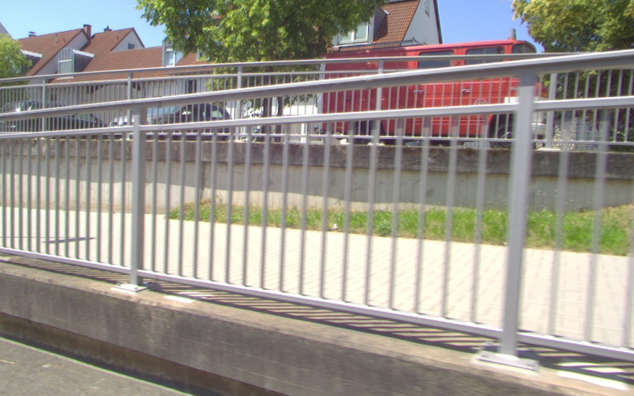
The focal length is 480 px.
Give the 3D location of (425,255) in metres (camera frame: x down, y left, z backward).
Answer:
(0.57, -1.12, -5.17)

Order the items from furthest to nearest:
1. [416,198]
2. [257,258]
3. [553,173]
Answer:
[416,198] > [553,173] > [257,258]

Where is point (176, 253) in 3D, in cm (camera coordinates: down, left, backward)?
(57, 150, -499)

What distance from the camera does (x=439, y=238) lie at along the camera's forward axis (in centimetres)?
603

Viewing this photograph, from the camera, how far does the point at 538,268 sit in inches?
181

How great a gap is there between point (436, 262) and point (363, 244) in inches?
42.8

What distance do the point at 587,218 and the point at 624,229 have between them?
0.71 m

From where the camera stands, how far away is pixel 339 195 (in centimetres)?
766

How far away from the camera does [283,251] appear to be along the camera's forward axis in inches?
206

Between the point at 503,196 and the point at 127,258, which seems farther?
the point at 503,196

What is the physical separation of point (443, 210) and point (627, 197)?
232cm

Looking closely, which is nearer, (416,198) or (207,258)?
(207,258)

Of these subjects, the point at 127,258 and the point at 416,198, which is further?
the point at 416,198

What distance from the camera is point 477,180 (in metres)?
7.10

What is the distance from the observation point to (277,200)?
7.96 m

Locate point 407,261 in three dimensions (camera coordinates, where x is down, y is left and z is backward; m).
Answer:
(0.60, -0.87, -4.81)

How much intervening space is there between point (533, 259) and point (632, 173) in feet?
8.96

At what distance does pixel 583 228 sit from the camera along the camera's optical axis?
19.5 feet

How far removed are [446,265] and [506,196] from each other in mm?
2804

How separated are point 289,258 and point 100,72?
654 cm

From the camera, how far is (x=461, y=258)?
498cm

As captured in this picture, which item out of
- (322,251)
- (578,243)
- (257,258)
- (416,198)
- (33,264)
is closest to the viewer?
(33,264)

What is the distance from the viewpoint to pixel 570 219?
212 centimetres
